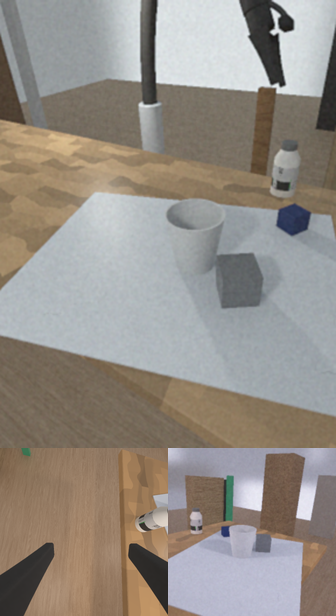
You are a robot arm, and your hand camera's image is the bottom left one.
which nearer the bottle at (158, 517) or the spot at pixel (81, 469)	the bottle at (158, 517)
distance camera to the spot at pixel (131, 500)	35.1 centimeters
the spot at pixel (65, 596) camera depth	96.3 centimeters
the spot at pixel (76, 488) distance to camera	121.0 centimeters
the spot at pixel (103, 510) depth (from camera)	123.2 centimeters
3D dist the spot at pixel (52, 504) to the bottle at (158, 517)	100.6 centimeters
